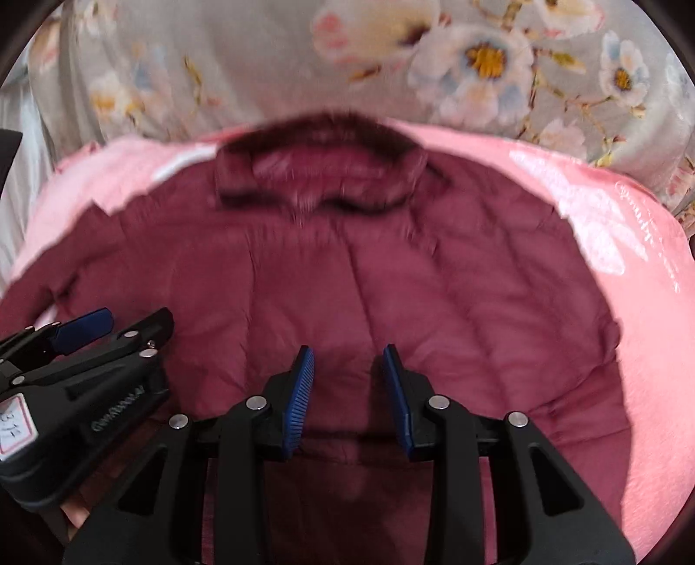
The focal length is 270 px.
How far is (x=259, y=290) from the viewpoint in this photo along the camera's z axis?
17.2 cm

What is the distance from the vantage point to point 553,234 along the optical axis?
18.8 centimetres

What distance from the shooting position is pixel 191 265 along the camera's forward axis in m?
0.186

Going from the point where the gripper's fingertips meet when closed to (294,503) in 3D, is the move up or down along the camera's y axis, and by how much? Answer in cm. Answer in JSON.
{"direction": "down", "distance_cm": 5.5}

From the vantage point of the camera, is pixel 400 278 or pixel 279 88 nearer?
pixel 400 278

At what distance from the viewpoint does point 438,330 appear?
0.467ft

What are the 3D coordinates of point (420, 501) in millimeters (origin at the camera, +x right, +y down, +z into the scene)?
(30, 90, 79)

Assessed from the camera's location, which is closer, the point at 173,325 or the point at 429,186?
the point at 173,325

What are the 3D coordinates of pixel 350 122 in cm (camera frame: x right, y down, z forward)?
(0.3, -18.1, 26.7)

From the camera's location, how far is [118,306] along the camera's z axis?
15.7 centimetres

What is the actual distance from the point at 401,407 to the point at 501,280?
5.12 inches

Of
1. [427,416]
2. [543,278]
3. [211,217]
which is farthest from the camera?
[211,217]

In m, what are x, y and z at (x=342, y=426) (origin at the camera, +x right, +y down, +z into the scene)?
(-0.002, 0.064, 0.106)

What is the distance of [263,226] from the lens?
0.722 feet

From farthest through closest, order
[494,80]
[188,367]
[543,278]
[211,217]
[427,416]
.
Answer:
[494,80] > [211,217] > [543,278] > [188,367] > [427,416]

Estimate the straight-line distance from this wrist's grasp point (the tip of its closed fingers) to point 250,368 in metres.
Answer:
0.054

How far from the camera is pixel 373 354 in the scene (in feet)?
0.438

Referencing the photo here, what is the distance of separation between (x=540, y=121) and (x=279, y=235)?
1.585 feet

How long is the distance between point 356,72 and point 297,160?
187mm

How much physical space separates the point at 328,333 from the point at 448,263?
0.311 feet

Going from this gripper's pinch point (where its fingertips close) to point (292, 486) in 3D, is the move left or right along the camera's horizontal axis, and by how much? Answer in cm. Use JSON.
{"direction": "left", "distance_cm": 2.4}

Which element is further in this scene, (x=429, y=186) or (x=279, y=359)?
(x=429, y=186)

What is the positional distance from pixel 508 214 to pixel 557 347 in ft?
0.404

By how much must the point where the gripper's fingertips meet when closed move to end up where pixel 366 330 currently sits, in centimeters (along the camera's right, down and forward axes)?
(1.0, -1.0, 1.6)

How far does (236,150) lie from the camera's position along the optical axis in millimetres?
270

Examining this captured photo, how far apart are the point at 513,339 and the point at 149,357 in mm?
182

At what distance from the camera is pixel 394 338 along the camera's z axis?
0.458 ft
